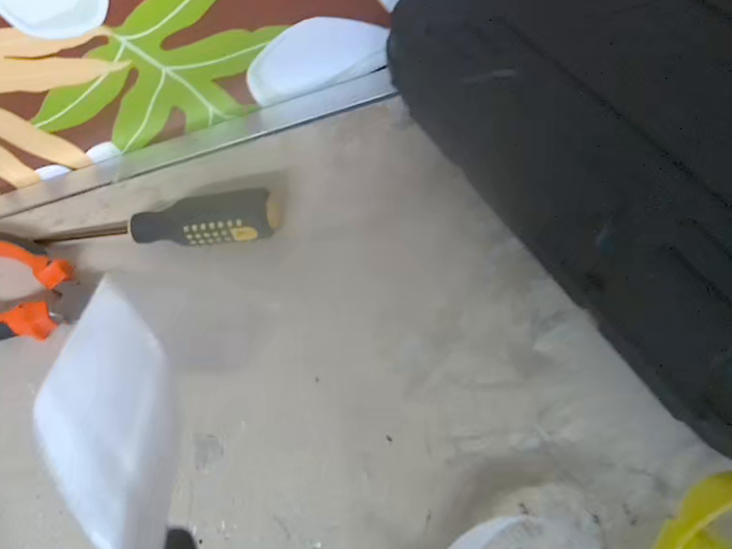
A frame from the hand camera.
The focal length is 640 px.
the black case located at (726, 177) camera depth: 11.3 in
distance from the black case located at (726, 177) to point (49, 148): 15.1 in
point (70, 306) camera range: 14.0 in
